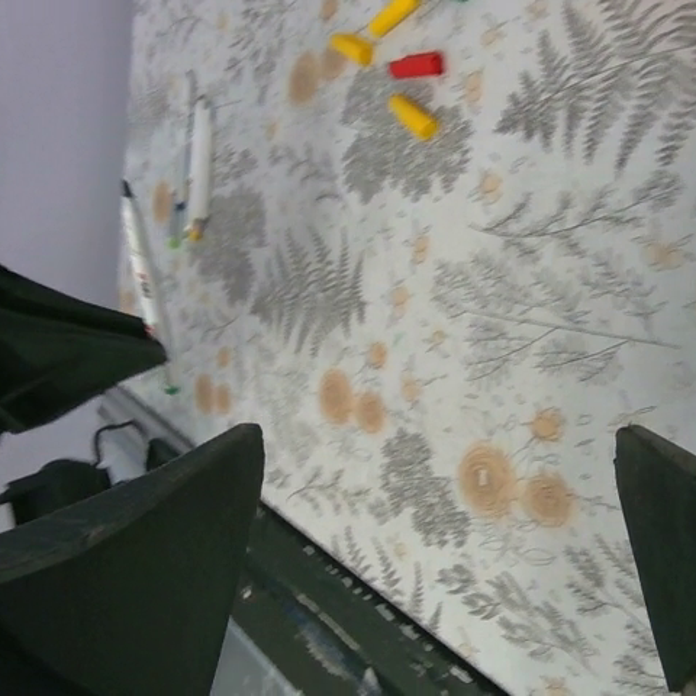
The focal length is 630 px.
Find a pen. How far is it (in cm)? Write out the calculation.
Location: (203, 129)
Edge pixels: (196, 240), (205, 98)
Size in pixels = √((205 − 196)² + (240 − 98)²) = 142 px
Real size ≈ 13.0 cm
Depth = focal length × real size / size in pixels = 630 × 13.0 / 142 = 57.7 cm
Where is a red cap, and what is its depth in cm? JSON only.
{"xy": [425, 64], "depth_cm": 36.5}
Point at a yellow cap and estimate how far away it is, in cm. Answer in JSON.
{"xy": [421, 123], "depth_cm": 36.8}
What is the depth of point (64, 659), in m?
0.071
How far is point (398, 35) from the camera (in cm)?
39.2
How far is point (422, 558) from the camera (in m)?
0.390
